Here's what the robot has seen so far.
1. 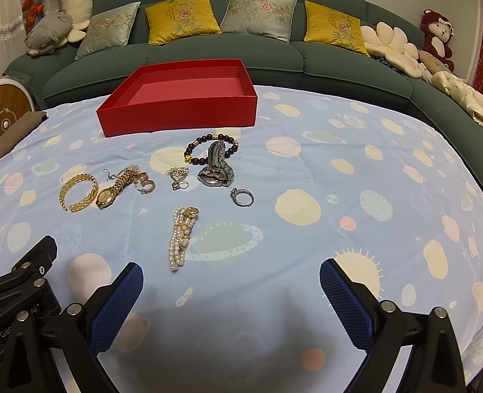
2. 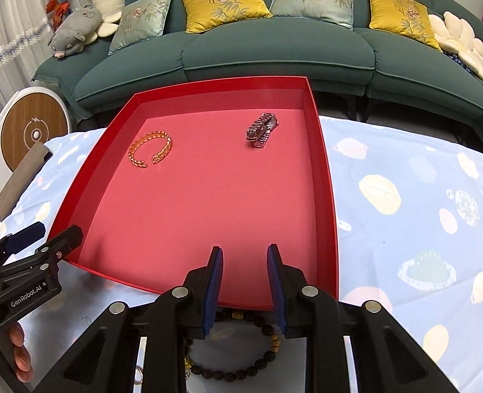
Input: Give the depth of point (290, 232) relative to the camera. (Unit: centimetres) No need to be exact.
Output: 17
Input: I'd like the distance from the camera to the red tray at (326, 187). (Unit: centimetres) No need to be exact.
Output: 14
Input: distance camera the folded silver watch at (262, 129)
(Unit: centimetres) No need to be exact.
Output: 23
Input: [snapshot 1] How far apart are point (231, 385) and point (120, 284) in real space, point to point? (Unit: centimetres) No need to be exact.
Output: 11
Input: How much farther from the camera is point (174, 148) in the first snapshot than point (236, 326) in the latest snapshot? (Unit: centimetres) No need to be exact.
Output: 14
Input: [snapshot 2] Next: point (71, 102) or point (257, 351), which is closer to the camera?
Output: point (257, 351)
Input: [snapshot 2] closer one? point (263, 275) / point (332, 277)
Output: point (332, 277)
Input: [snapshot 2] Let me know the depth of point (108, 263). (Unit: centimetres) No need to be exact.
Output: 17
